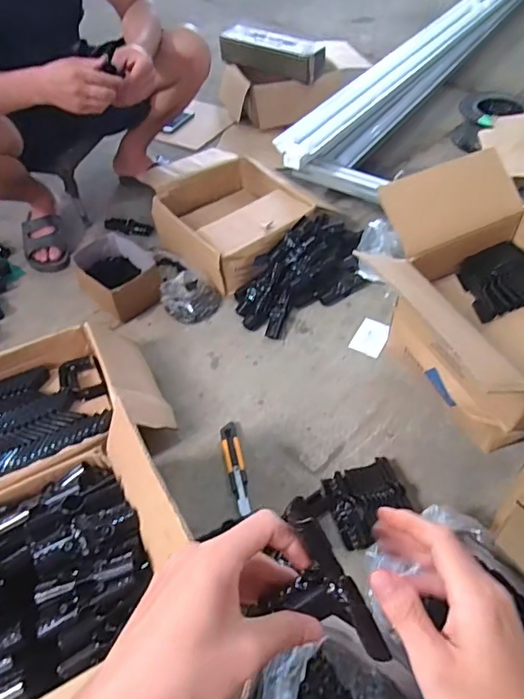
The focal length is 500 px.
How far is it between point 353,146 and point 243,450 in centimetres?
94.6

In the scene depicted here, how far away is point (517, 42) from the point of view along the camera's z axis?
197.6 centimetres

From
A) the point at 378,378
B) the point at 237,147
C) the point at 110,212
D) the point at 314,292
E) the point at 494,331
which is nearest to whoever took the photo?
the point at 494,331

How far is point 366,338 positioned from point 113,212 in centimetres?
84.9

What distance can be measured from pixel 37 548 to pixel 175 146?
132.2cm

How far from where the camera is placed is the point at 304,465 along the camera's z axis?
907 mm

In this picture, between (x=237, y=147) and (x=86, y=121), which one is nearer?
(x=86, y=121)

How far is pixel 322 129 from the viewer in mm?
1288

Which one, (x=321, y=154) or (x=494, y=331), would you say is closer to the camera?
(x=494, y=331)

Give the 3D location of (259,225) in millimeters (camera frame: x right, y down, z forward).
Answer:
(-5, -287, 1160)

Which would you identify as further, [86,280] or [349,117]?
[349,117]

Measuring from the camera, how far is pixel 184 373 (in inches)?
41.62

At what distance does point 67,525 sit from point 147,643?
18.28 inches

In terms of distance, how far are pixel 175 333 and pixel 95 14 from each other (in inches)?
39.59

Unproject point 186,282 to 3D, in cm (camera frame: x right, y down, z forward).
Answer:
(-17.5, -15.4, 115.8)

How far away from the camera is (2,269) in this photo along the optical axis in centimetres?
129.1

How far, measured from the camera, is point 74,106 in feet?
3.115

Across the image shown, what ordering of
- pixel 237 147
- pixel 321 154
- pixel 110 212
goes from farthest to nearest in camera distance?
pixel 237 147 → pixel 110 212 → pixel 321 154

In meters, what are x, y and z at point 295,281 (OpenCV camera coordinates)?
(0.076, -0.157, 1.153)

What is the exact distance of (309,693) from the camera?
67.0cm

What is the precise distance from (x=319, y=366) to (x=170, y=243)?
525 millimetres

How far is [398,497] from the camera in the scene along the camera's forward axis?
82.9 cm

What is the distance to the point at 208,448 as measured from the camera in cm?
93.8
